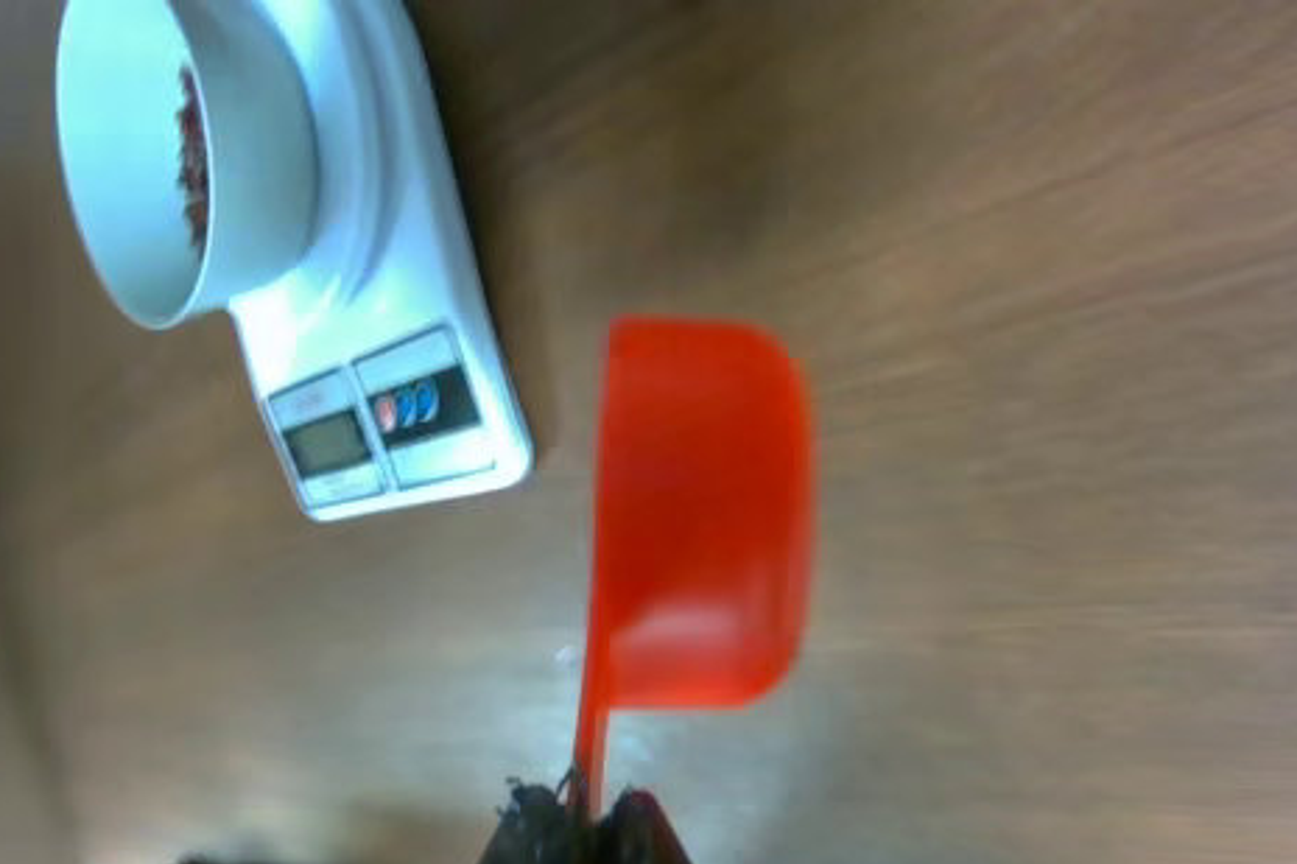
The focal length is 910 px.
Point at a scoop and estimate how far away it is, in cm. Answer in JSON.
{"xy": [705, 499], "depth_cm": 10.7}
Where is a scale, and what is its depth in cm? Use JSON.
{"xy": [364, 331], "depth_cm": 35.5}
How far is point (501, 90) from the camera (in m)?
0.311
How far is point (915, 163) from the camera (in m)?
0.226
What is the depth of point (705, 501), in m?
0.107
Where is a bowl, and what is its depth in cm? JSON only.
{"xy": [127, 239], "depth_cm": 36.1}
